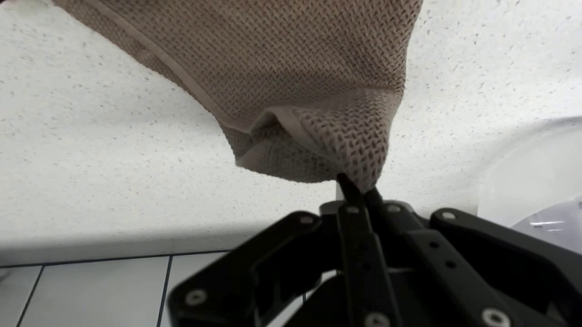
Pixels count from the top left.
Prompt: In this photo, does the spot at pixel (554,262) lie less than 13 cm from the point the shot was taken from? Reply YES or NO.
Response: YES.

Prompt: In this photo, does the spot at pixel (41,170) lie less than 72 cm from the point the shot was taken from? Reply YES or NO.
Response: YES.

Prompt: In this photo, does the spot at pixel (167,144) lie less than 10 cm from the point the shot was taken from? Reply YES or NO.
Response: NO.

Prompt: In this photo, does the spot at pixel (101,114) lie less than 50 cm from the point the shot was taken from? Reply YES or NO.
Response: YES.

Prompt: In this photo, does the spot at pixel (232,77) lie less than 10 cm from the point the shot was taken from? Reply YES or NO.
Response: NO.

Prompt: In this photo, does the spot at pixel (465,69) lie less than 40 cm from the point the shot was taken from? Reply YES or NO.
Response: YES.

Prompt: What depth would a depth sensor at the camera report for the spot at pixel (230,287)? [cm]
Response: 8.8 cm.

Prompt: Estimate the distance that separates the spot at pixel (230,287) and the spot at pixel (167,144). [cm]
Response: 26.0 cm.

